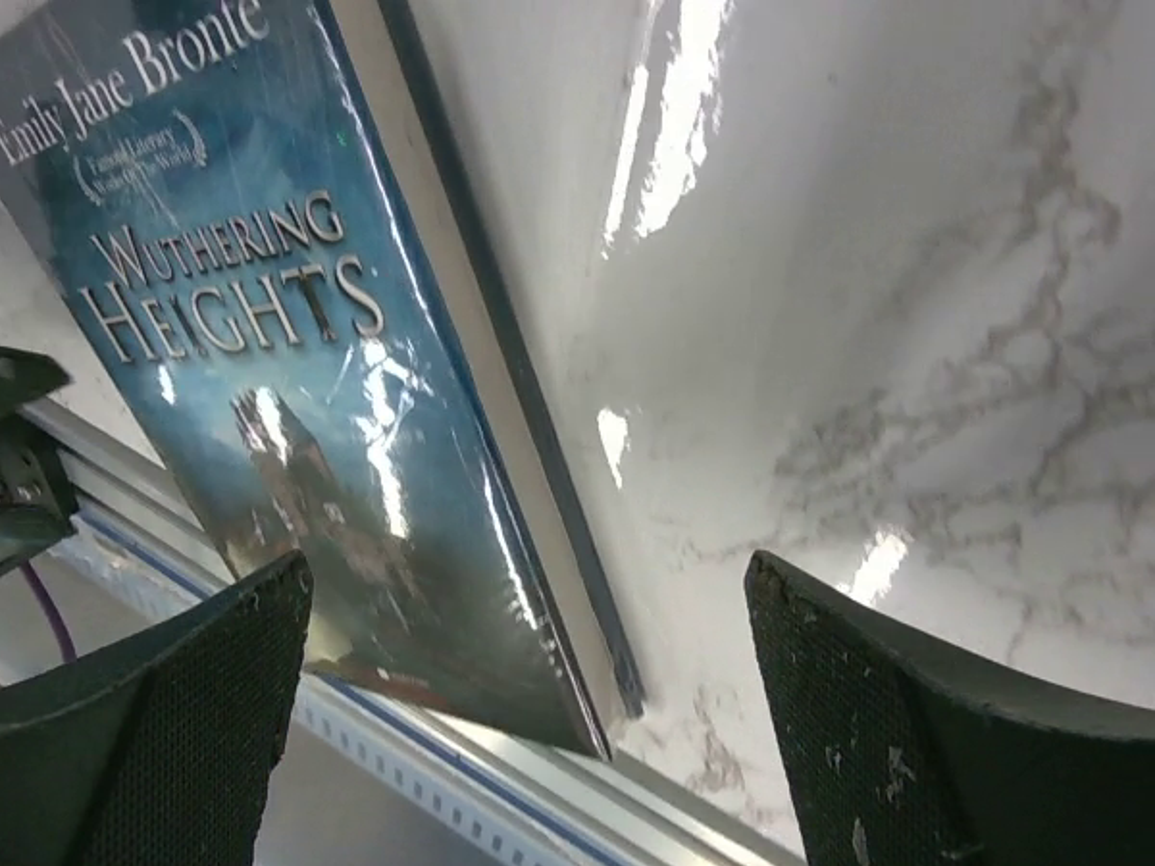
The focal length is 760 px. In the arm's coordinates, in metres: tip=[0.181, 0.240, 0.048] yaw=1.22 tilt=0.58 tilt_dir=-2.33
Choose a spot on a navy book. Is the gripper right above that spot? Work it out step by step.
Navy book: pixel (216, 172)
Going straight down, the gripper lands at: (615, 462)
Offset right in the image ≈ -0.086 m
Offset up in the image ≈ 0.060 m
Image right, in the arm's axes = (cos(yaw), sin(yaw)) = (cos(1.22), sin(1.22)) = (0.344, 0.939)
Image up, in the arm's axes = (-sin(yaw), cos(yaw)) = (-0.939, 0.344)
Move = offset right × image right + offset up × image up = -0.086 × (0.344, 0.939) + 0.060 × (-0.939, 0.344) = (-0.086, -0.060) m
Goal = tip + move = (0.181, 0.240) + (-0.086, -0.060) = (0.095, 0.180) m
Distance to move = √((-0.086)² + (-0.060)²) = 0.105 m
Lined up (within 0.02 m)? 0.105 ≥ 0.02, so no
